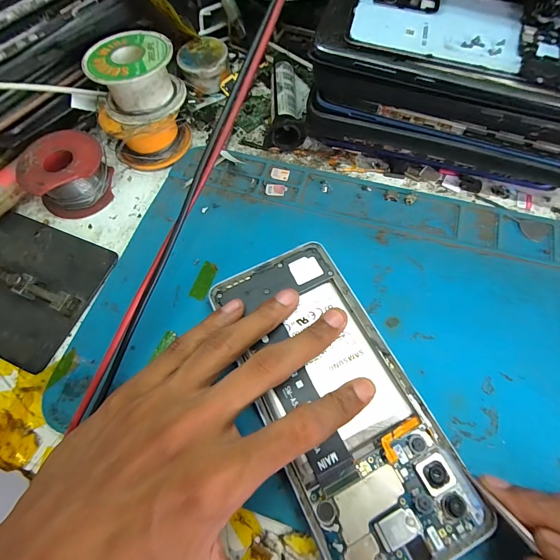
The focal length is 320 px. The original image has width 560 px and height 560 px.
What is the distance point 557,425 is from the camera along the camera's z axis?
6.17 inches

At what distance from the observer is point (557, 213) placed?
20.5 cm

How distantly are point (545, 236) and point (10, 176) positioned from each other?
0.333 m

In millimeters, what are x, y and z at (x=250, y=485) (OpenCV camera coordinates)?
(-11, 76, 120)

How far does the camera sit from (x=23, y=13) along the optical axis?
199 mm

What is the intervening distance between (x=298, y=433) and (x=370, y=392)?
46 mm

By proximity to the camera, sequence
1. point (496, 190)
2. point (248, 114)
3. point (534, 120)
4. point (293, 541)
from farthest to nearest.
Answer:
point (248, 114) > point (496, 190) > point (534, 120) > point (293, 541)

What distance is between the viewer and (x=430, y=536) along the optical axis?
0.443ft

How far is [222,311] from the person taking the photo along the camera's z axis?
167 millimetres

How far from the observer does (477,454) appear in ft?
0.498

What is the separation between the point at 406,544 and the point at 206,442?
0.093m

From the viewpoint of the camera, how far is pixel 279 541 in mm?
142

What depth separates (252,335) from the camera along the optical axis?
0.156m

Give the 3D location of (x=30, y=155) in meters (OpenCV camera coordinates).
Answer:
(-0.157, -0.078, 0.203)

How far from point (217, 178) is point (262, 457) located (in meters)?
0.175

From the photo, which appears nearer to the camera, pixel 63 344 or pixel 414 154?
pixel 63 344

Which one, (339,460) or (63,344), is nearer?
(339,460)

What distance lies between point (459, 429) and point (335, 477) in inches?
2.58

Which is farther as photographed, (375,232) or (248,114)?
(248,114)

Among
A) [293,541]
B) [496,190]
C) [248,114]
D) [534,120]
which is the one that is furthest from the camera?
[248,114]

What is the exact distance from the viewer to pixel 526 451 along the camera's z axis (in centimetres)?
15.2

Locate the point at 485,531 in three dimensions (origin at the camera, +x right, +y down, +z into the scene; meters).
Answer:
(0.086, 0.104, 0.134)
